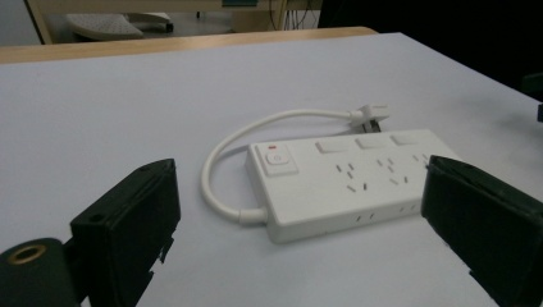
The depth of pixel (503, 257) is 6.6 cm.
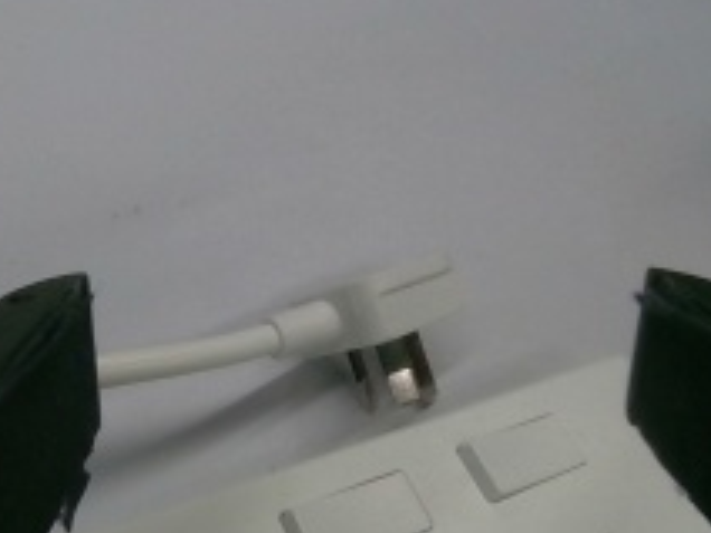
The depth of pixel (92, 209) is 21.4 cm.
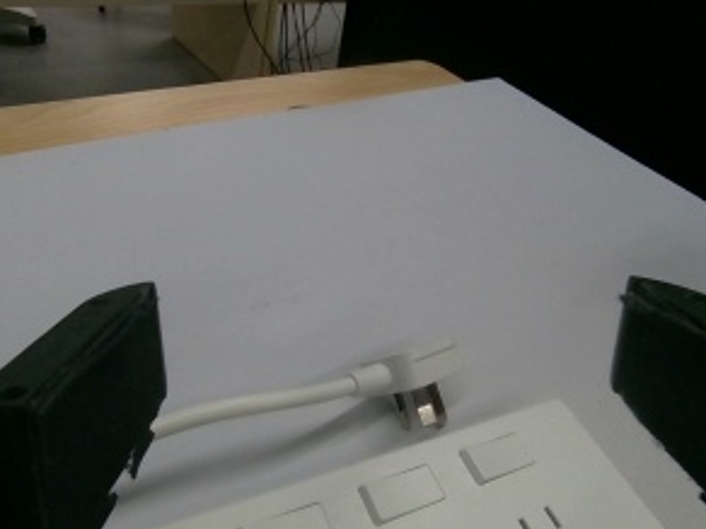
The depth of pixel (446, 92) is 53.5 cm.
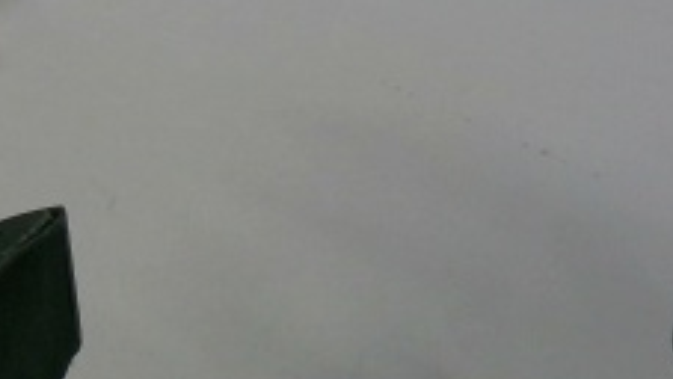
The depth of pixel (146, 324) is 14.5 cm.
